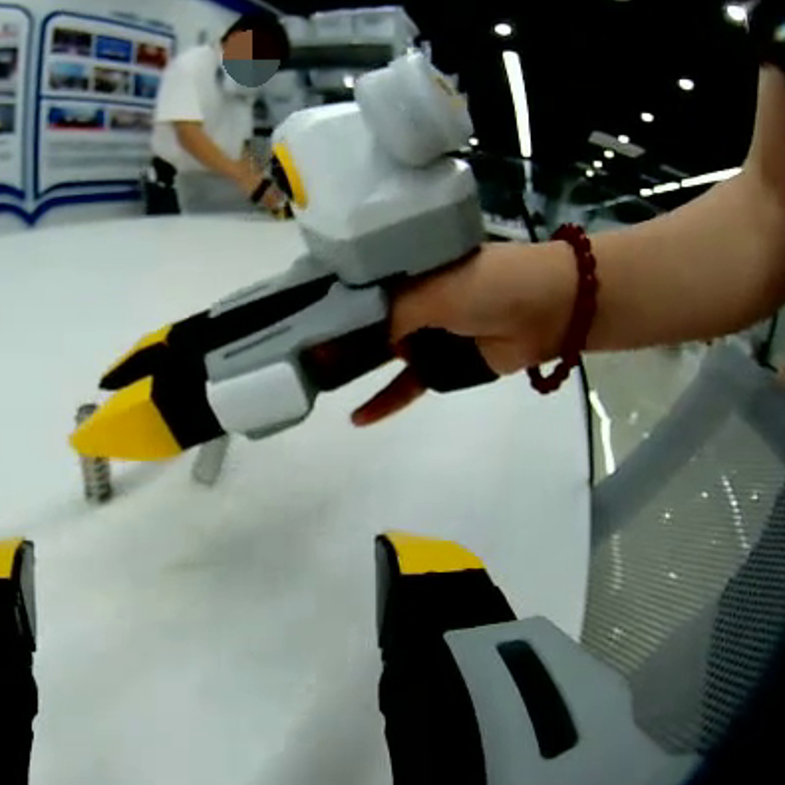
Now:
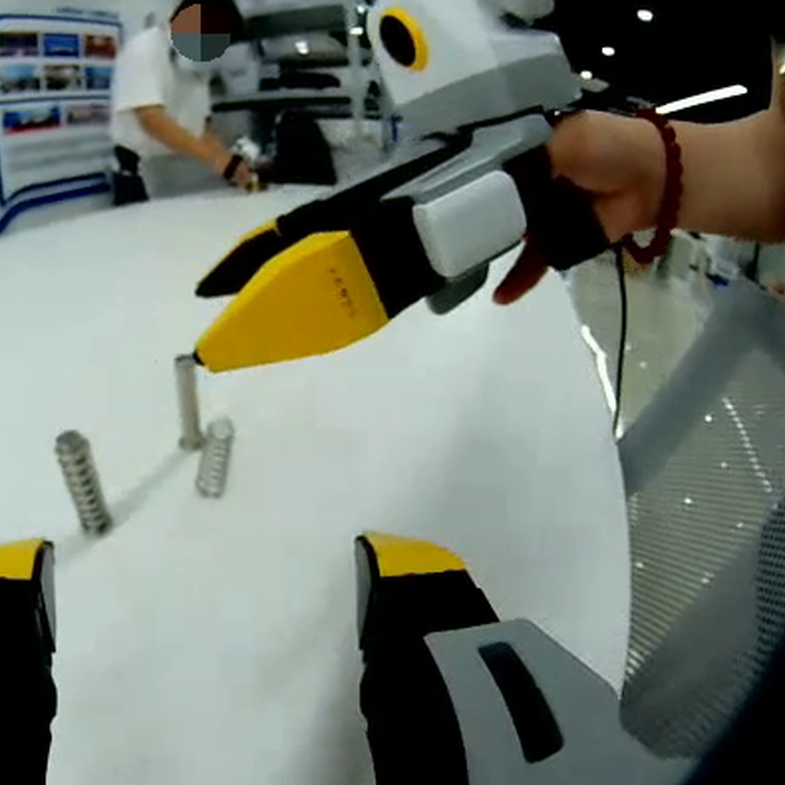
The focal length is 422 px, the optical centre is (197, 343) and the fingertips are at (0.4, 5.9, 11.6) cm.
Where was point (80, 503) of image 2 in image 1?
[87, 470]
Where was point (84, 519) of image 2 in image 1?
[88, 486]
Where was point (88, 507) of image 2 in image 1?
[94, 475]
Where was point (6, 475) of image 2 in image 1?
[20, 441]
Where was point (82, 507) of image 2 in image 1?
[88, 474]
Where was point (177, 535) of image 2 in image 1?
[174, 517]
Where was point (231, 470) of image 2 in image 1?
[227, 462]
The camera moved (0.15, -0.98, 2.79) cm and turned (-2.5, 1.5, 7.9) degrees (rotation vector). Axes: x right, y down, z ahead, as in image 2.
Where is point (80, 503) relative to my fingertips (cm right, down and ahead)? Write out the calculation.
In image 1: (87, 470)
Lens distortion: too large to triangulate
Depth: about 18.0 cm
Right of the camera: about -5.4 cm
Down from the camera: about 7.4 cm
From the fingertips = (right, down, depth) - fingertips = (-5.4, 7.4, 18.0) - (0.4, 5.9, 11.6) = (-5.8, 1.5, 6.4) cm
Between the fingers? no
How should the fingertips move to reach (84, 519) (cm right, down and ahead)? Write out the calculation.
In image 1: (88, 486)
Lens distortion: too large to triangulate
Depth: about 18.5 cm
Right of the camera: about -5.4 cm
Down from the camera: about 8.4 cm
From the fingertips = (right, down, depth) - fingertips = (-5.4, 8.4, 18.5) - (0.4, 5.9, 11.6) = (-5.8, 2.5, 6.9) cm
Between the fingers? no
